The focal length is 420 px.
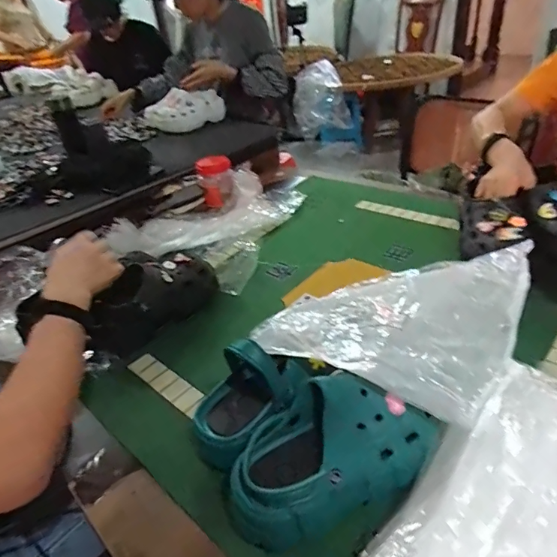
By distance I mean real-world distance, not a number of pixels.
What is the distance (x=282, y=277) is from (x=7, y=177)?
832mm

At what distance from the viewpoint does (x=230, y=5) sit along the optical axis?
57.08 inches

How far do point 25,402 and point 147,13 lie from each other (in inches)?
85.92

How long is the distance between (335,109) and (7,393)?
268.5 cm

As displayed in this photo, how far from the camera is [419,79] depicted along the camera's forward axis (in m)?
2.565

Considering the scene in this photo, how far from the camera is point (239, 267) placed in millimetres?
882

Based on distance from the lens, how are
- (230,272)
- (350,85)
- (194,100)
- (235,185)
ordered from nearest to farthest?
1. (230,272)
2. (235,185)
3. (194,100)
4. (350,85)

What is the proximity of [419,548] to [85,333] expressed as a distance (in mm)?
452

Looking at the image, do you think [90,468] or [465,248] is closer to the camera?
[90,468]

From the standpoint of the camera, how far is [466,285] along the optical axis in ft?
1.774

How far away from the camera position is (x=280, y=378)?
499 millimetres

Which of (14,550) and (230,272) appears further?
(230,272)

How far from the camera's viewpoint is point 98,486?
521mm

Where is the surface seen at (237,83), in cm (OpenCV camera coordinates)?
(-13.7, -65.5, 142.1)

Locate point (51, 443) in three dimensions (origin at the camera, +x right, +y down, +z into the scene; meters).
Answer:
(-0.245, 0.178, 0.457)

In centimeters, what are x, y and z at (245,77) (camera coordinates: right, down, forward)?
(-10.9, -67.3, 141.8)

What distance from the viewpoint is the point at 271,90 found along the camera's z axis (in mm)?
1541

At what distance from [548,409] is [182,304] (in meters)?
0.562

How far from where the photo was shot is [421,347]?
47.8 centimetres

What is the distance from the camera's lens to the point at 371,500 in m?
0.438

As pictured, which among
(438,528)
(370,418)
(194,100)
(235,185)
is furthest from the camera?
(194,100)

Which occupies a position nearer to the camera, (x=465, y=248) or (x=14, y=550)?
(x=14, y=550)

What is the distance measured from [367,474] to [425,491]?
0.183 ft
